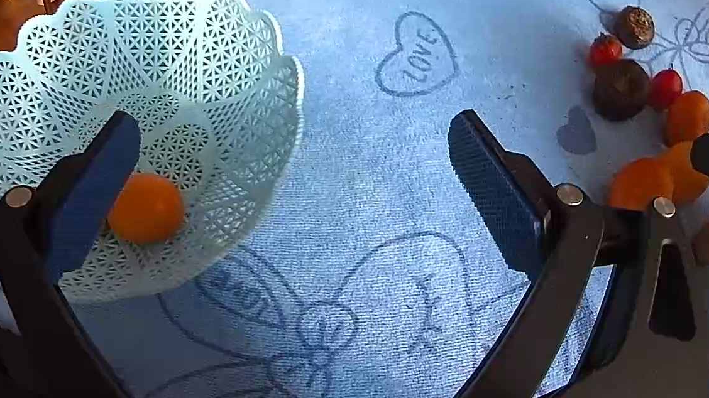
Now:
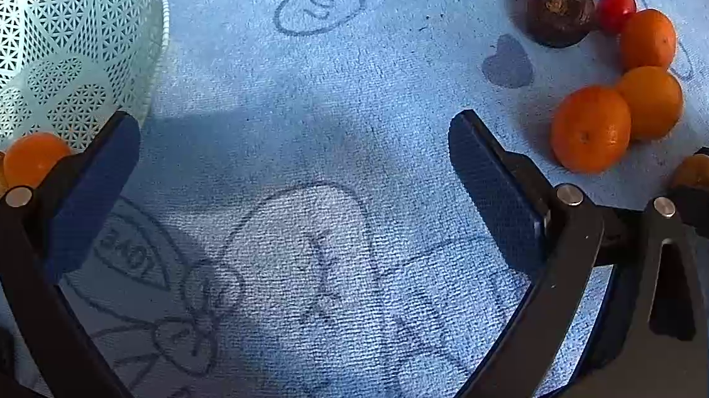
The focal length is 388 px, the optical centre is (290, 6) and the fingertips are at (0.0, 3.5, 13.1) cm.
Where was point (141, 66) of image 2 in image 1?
[265, 121]
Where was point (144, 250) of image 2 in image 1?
[258, 291]
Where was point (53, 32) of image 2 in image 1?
[145, 64]
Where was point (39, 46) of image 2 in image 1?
[128, 76]
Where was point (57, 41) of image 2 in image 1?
[149, 74]
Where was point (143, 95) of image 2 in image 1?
[274, 153]
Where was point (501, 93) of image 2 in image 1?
[571, 158]
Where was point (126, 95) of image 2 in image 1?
[235, 140]
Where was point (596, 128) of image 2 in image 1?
[647, 193]
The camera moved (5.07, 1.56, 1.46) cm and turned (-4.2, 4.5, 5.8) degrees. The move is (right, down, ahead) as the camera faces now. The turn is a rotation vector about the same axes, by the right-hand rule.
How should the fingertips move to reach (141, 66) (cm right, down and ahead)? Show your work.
Same point in image 1: (265, 121)
Lens distortion: too large to triangulate
Depth by eye ≈ 18.6 cm
Right of the camera ≈ -7.6 cm
Down from the camera ≈ 3.1 cm
Offset = (right, down, depth) − fingertips = (-7.6, 3.1, 18.6) − (0.0, 3.5, 13.1) = (-7.6, -0.4, 5.5) cm
Would the fingertips close on that exact spot? no
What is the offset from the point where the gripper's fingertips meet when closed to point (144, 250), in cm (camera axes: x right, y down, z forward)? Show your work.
Same point in image 1: (258, 291)
Lens distortion: too large to triangulate
Depth by eye ≈ 13.6 cm
Right of the camera ≈ -6.4 cm
Down from the camera ≈ 10.7 cm
Offset = (right, down, depth) − fingertips = (-6.4, 10.7, 13.6) − (0.0, 3.5, 13.1) = (-6.4, 7.2, 0.5) cm
Would the fingertips close on that exact spot? no
